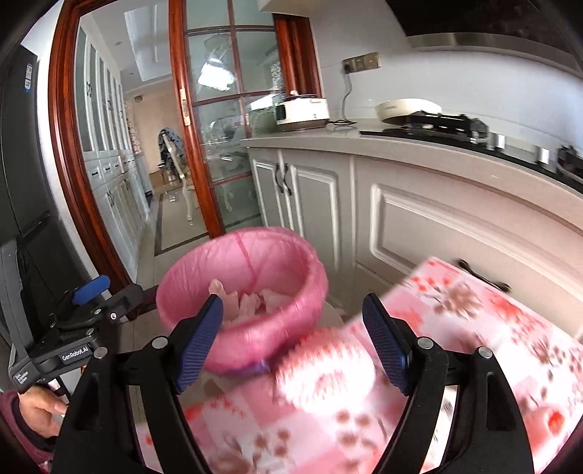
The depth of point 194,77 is 932 mm.
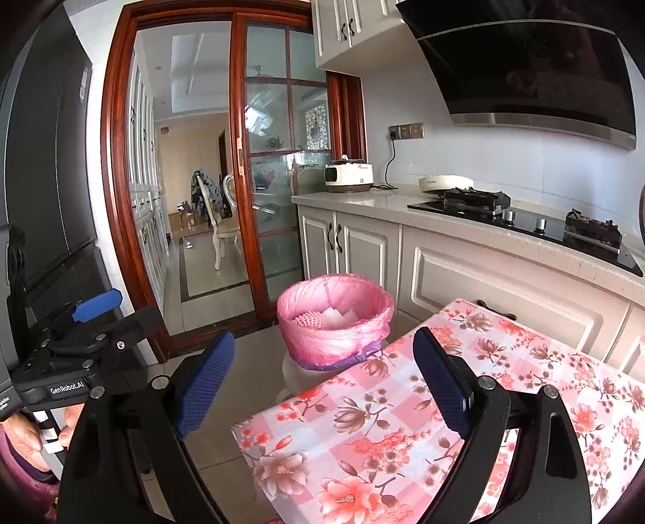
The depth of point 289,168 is 1495 mm.
